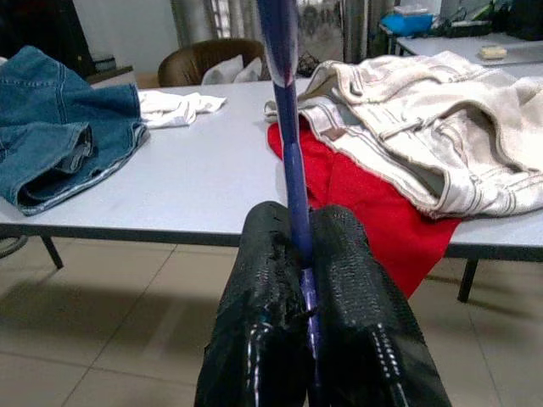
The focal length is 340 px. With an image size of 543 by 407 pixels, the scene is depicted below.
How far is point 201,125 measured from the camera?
0.59 m

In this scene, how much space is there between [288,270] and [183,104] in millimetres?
651

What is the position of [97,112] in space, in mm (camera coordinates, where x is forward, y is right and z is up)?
(563, -288, 147)

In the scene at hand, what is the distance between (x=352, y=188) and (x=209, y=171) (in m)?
0.18

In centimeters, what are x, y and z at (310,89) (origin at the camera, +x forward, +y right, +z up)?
(51.4, 5.7, 16.8)

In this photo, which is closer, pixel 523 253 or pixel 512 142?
pixel 523 253

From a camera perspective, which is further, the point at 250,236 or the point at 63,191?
the point at 63,191

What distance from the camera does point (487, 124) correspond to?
13.97 inches

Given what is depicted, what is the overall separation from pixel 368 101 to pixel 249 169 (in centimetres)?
18.1

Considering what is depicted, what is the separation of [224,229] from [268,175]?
4.26 inches

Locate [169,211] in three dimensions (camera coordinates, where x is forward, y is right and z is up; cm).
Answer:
(33.8, -10.2, -1.0)

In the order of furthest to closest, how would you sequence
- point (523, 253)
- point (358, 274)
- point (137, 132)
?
point (137, 132) > point (523, 253) > point (358, 274)

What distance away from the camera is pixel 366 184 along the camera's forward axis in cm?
31.9

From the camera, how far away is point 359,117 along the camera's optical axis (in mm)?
426

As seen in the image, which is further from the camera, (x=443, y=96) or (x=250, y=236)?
(x=443, y=96)

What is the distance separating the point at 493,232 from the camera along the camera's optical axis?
0.26 m

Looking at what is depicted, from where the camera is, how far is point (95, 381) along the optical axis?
956mm

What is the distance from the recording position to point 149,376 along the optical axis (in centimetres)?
95.3

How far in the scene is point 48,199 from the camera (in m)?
0.38

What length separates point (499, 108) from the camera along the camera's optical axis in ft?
1.16

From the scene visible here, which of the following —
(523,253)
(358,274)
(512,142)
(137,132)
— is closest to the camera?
(358,274)

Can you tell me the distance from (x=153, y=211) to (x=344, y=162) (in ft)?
0.66
